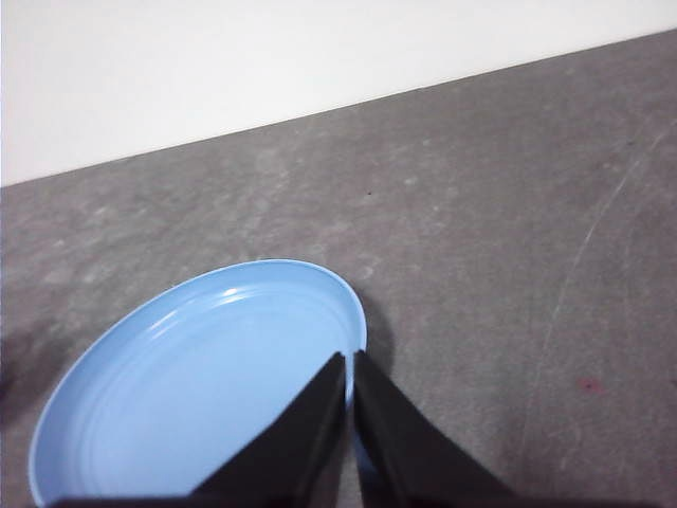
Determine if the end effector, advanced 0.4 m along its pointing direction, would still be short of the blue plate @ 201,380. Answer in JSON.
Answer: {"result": false}
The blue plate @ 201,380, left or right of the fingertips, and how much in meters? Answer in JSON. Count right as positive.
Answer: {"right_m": -0.094}
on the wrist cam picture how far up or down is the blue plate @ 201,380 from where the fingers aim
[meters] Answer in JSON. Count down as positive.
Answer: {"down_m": 0.116}
